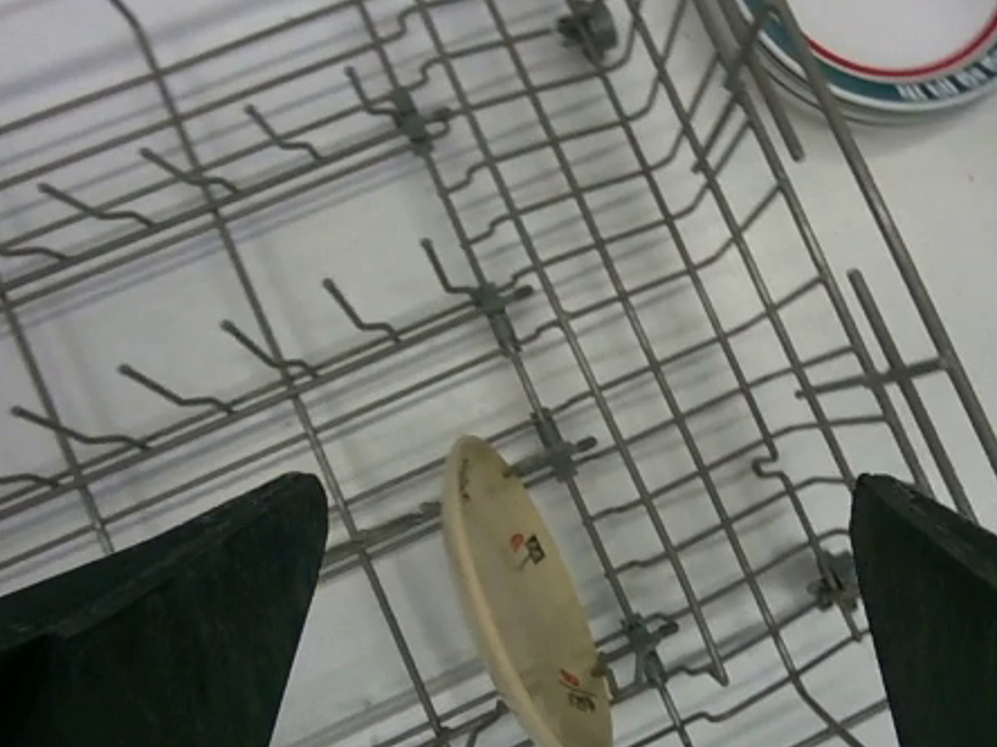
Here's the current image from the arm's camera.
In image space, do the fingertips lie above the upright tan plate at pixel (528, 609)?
Yes
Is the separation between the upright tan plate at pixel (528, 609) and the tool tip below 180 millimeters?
No
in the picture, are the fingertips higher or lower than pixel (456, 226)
Lower
